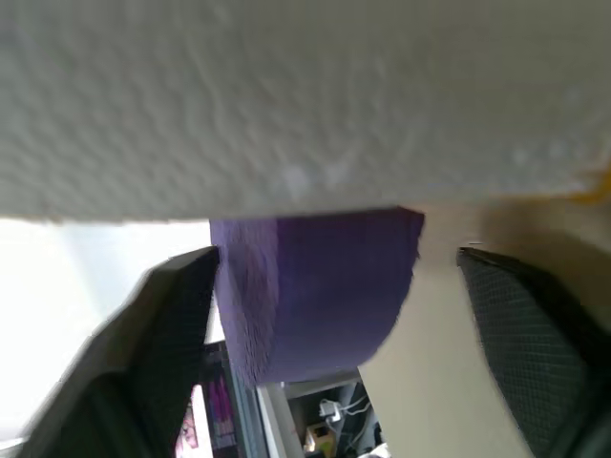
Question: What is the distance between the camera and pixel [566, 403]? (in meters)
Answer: 0.061 m

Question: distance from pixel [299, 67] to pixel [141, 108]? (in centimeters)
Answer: 1.9 cm

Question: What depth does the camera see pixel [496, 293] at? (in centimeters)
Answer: 8.0 cm

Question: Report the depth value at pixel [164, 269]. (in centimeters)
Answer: 7.9 cm

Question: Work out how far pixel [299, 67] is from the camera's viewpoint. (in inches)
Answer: 1.6 in

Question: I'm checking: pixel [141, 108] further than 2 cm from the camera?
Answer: Yes

